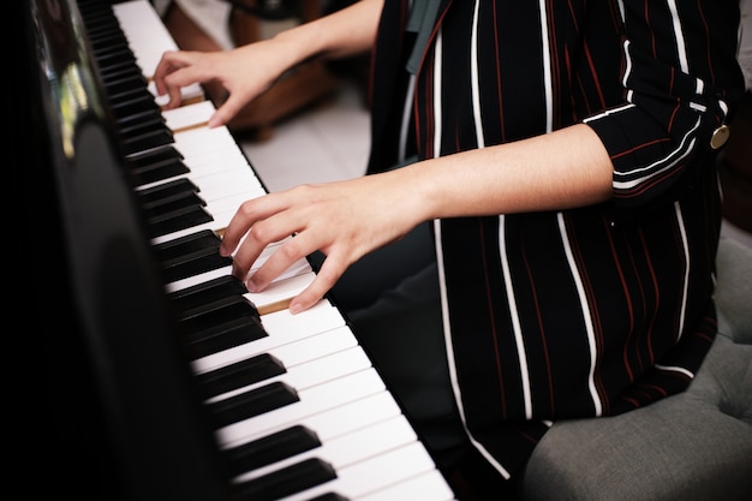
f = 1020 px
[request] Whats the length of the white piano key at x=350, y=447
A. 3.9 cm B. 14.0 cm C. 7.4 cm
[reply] B
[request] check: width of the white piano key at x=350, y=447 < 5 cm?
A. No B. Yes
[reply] B
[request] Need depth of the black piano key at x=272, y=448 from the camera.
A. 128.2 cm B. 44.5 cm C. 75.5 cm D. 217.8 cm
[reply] C
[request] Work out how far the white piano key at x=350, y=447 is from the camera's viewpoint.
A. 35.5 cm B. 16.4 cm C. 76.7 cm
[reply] C
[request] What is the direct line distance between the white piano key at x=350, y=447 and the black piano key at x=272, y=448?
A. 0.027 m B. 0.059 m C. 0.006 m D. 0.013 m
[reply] B
